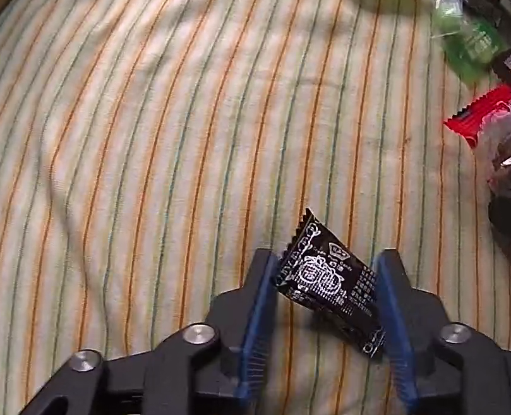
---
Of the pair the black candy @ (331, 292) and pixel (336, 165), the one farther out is pixel (336, 165).
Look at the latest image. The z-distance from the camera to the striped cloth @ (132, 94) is 13.8cm.
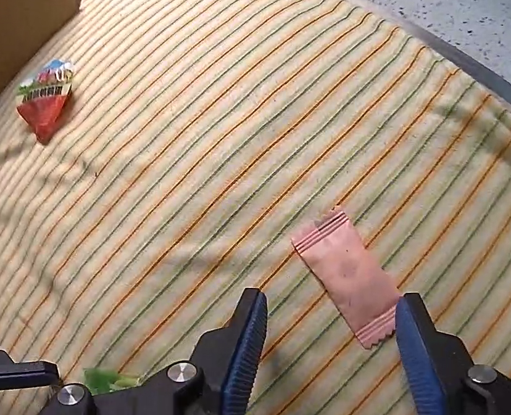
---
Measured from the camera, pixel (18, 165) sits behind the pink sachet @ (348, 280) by 6.1cm.
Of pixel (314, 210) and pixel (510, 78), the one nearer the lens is pixel (314, 210).
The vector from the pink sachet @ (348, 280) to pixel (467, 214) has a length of 5.4cm.
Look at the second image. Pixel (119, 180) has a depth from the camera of 16.9cm.
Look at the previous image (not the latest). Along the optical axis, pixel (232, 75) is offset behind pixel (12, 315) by 3.2cm.
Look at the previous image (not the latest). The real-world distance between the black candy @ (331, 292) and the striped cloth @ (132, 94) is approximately 10.0cm.
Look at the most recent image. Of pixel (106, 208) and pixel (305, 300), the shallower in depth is pixel (305, 300).
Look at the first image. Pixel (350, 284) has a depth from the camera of 12.0cm.
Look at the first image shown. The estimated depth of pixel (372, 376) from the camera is 12.3cm.
